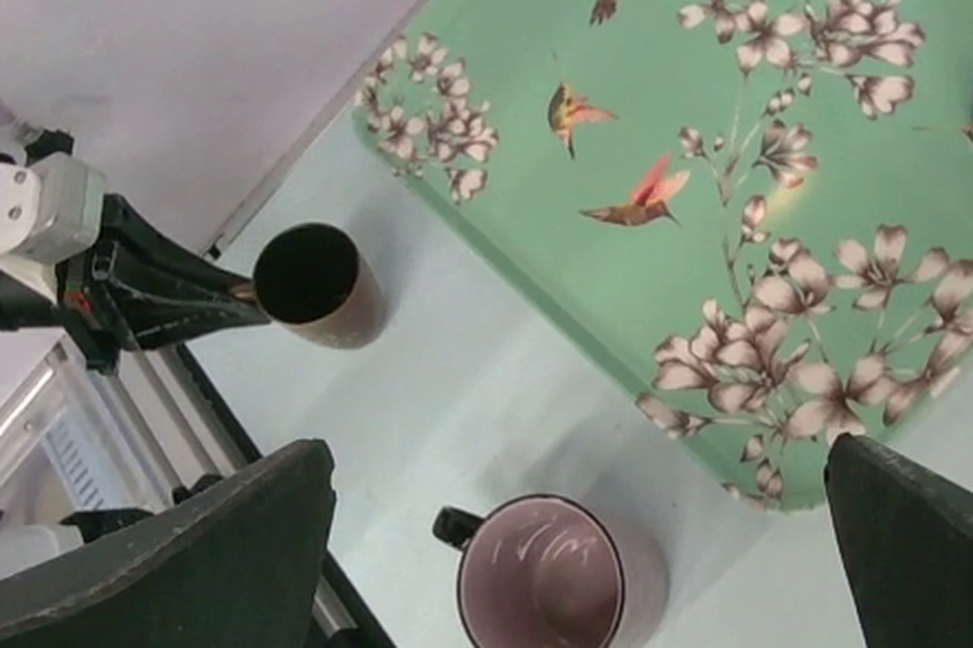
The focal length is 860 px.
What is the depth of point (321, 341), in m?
0.540
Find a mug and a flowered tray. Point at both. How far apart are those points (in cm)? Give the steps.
Mug: pixel (563, 585), depth: about 48.7 cm
Flowered tray: pixel (686, 91), depth: about 54.2 cm
Gap in the image plane: about 30.7 cm
Depth gap = 54.2 - 48.7 = 5.5 cm
Distance = sqrt(gap in the image plane^2 + depth gap^2) = sqrt(30.7^2 + 5.5^2) = 31.2 cm
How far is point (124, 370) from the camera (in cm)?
67.2
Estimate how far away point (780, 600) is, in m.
0.452
